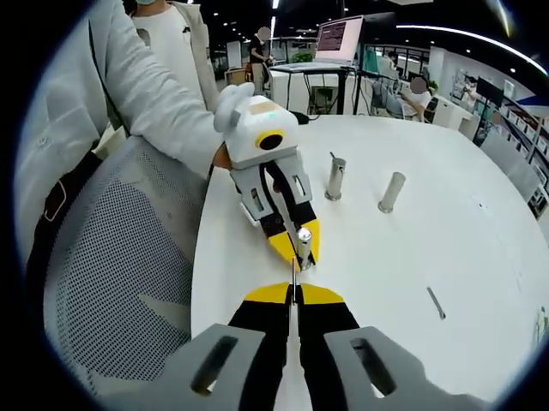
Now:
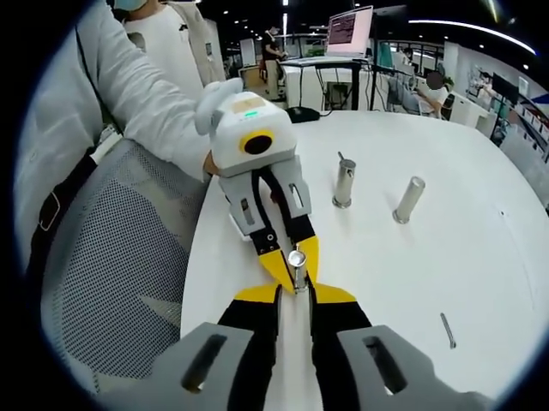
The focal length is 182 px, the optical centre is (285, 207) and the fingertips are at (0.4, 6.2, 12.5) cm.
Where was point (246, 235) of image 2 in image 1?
[257, 220]
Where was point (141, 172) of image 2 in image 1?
[145, 170]
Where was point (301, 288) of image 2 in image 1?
[305, 267]
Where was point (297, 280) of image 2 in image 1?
[303, 258]
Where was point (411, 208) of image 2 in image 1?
[394, 199]
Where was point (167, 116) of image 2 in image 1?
[178, 114]
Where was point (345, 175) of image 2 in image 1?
[337, 172]
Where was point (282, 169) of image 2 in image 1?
[286, 162]
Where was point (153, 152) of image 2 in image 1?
[160, 149]
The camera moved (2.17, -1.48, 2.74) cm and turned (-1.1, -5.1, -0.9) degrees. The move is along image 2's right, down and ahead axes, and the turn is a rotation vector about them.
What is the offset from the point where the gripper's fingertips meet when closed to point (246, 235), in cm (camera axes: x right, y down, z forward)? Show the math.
Match in image 1: (257, 220)
Lens distortion: small
With the camera's turn undone = (257, 220) rotated by (1.1, 5.1, 0.9) degrees = (273, 216)
Parallax in x = 273 - 246 = 27 px
Pixels from centre = 273 - 285 = -12 px
Depth = (focal length * move right - pixels from centre * move ahead) / parallax = (182 * 2.17 - (-12) * 2.74) / 27 = (394.94 - (-32.88)) / 27 = 427.82 / 27 = 15.8 cm
Right of the camera ~ -3.4 cm
Down from the camera ~ 2.6 cm
From the fingertips = (right, down, depth) - fingertips = (-3.4, 2.6, 15.8) - (0.4, 6.2, 12.5) = (-3.8, -3.6, 3.3) cm
Would closing now pinch that exact spot? no
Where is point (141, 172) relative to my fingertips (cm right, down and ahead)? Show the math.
Match in image 1: (145, 170)
Lens distortion: too large to triangulate
Depth by eye ~ 20.4 cm
Right of the camera ~ -21.2 cm
Down from the camera ~ -5.1 cm
From the fingertips = (right, down, depth) - fingertips = (-21.2, -5.1, 20.4) - (0.4, 6.2, 12.5) = (-21.6, -11.3, 7.9) cm
Would closing now pinch that exact spot? no
